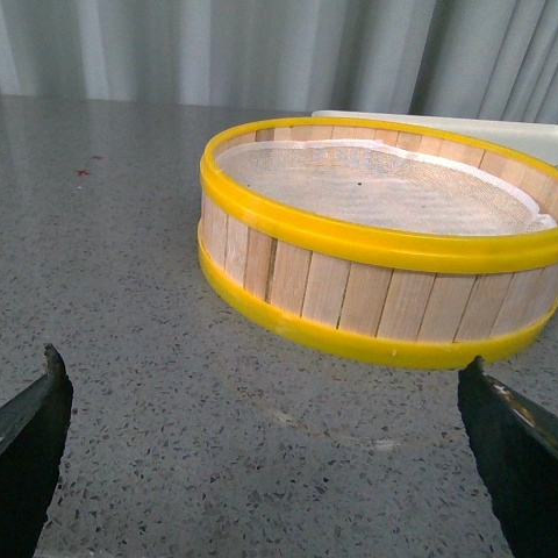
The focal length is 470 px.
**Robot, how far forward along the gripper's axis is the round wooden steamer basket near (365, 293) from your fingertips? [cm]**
9.7 centimetres

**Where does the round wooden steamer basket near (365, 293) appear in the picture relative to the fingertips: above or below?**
Above

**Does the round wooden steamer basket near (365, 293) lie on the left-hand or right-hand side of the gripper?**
Right

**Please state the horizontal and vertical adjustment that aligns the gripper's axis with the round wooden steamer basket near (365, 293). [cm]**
5.6 centimetres right / 3.6 centimetres down

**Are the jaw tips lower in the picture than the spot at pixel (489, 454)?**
No

